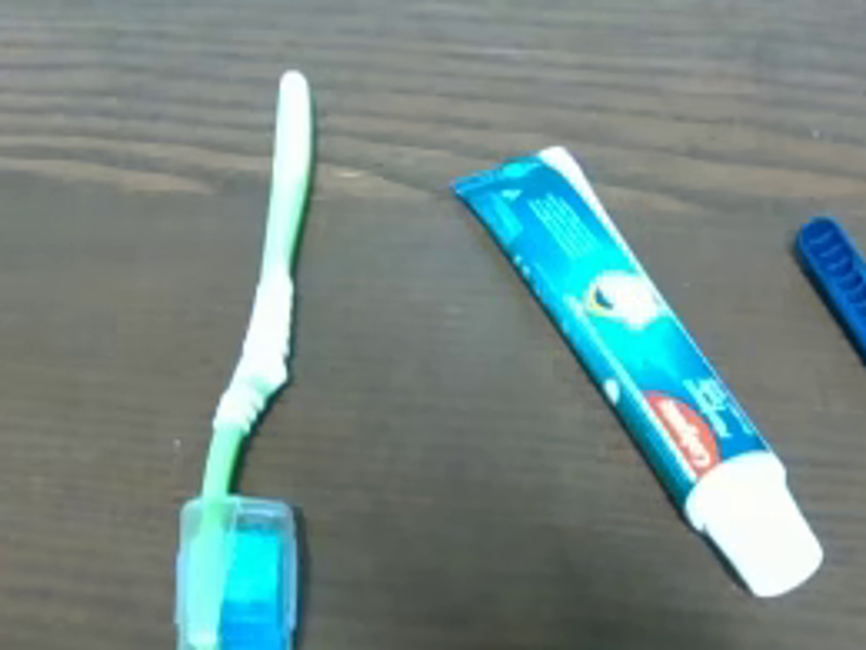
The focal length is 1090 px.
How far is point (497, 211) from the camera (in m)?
0.274
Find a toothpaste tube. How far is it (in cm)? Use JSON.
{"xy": [537, 205], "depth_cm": 26.9}
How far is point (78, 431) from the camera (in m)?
0.254
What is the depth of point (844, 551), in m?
0.231
